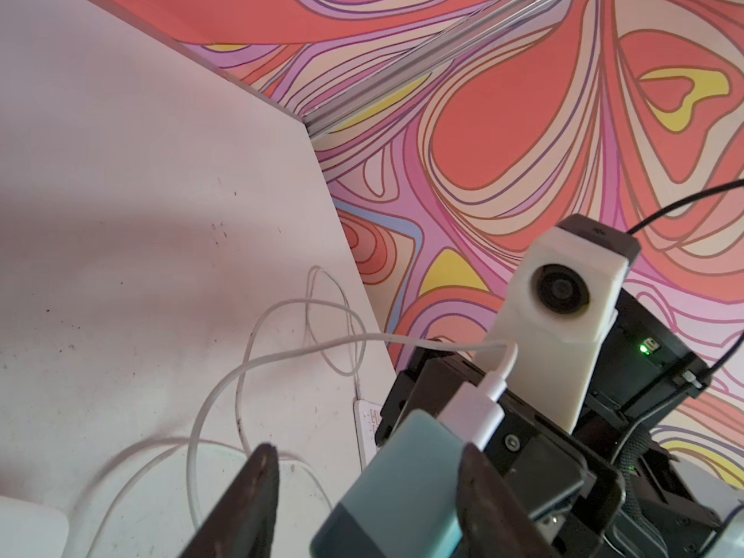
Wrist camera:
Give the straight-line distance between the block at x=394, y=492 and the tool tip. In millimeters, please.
~11mm.
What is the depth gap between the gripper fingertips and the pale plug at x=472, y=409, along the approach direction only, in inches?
~0.8in.
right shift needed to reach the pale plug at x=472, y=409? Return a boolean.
True
